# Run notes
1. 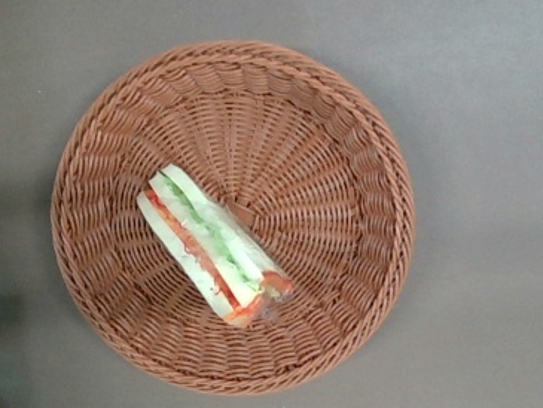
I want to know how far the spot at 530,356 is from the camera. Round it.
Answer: 0.55 m.
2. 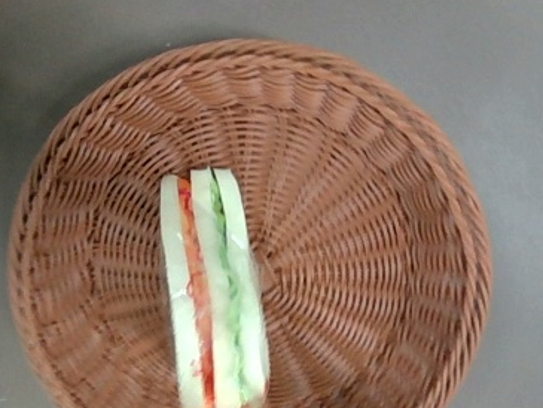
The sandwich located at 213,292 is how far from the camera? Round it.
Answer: 0.31 m.
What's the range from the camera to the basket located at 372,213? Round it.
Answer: 0.38 m.
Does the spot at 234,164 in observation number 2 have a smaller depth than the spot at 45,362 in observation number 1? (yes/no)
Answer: Yes.
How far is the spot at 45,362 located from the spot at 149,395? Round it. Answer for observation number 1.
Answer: 0.11 m.
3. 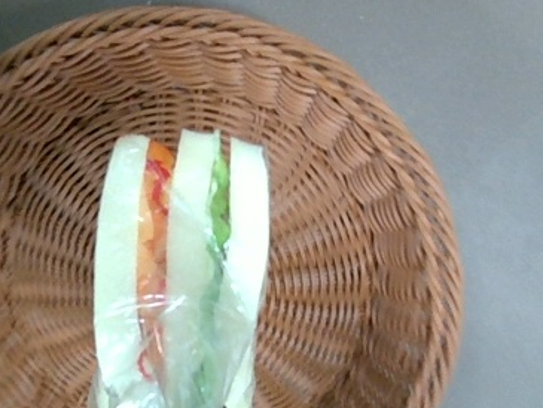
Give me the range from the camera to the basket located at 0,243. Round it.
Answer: 0.33 m.
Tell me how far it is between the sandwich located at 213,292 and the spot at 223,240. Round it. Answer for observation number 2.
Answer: 0.03 m.
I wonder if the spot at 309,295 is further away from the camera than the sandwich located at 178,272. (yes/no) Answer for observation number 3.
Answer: Yes.
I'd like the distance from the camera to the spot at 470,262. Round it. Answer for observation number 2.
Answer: 0.34 m.
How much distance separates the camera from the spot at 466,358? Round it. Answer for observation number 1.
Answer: 0.55 m.
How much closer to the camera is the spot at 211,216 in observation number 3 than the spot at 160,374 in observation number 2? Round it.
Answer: 0.24 m.
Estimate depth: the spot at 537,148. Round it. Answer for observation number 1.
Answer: 0.51 m.
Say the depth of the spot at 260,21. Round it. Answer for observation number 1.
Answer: 0.49 m.
